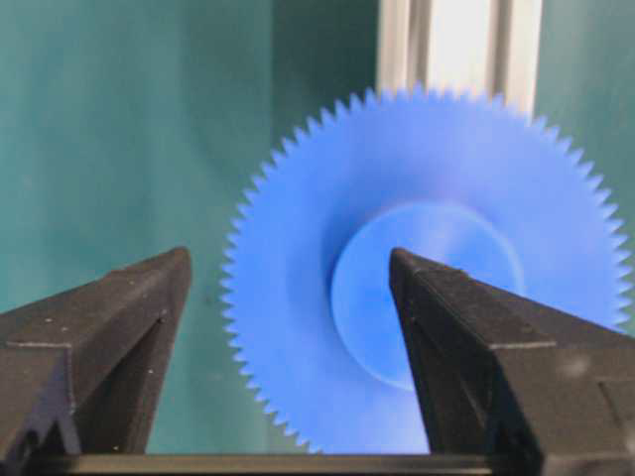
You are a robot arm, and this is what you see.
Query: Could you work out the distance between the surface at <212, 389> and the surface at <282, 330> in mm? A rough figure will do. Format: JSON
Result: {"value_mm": 99}
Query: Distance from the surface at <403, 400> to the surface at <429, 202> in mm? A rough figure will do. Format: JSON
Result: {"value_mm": 62}
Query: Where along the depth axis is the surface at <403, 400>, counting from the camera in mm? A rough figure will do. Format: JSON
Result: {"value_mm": 197}
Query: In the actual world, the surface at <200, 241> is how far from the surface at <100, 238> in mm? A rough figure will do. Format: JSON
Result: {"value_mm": 47}
